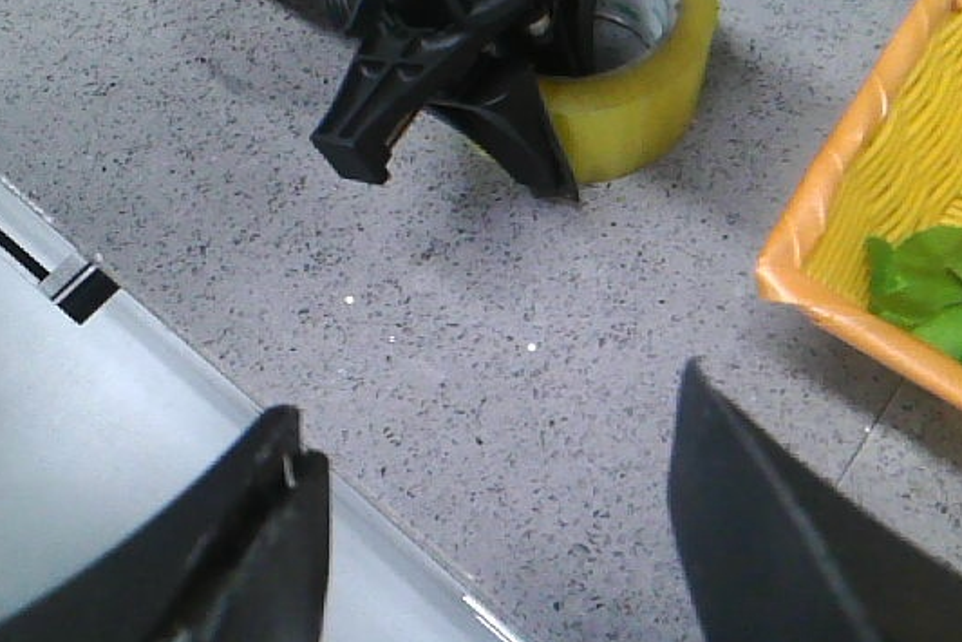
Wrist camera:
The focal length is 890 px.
### Is it left or right that the yellow basket at pixel (x=948, y=132) needs to move in order to be horizontally centred in the image?
Left.

### In this view, is the green leaf at pixel (x=953, y=284) located to the left of the fingertips? Reply YES or NO.
NO.

### To bring the yellow basket at pixel (x=948, y=132) over to the green leaf at pixel (x=953, y=284), does the robot need to move it down or up in the image?
Down.

